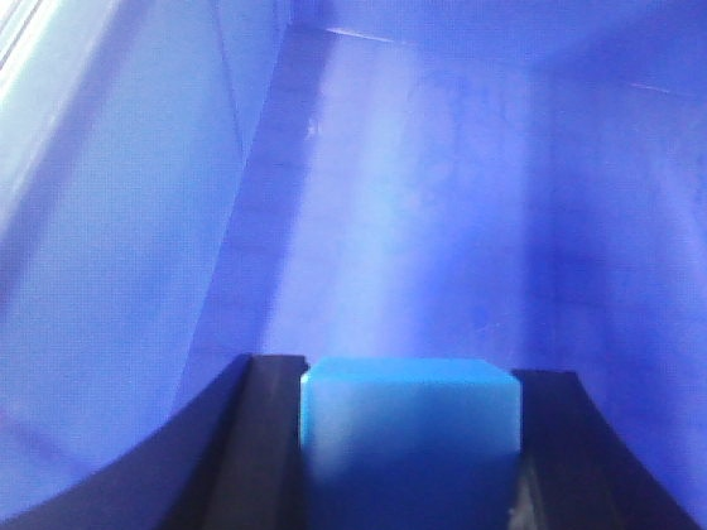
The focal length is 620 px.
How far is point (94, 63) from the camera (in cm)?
18.0
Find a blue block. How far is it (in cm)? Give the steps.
Pixel: (410, 441)
Edges: (306, 479), (514, 482)
Apparent size = sqrt((514 - 306)^2 + (482 - 479)^2) = 208 px
True size ≈ 3.1 cm
Depth = focal length * true size / apparent size = 620 * 3.1 / 208 = 9.2 cm
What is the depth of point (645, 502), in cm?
7.9
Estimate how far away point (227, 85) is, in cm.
31.2
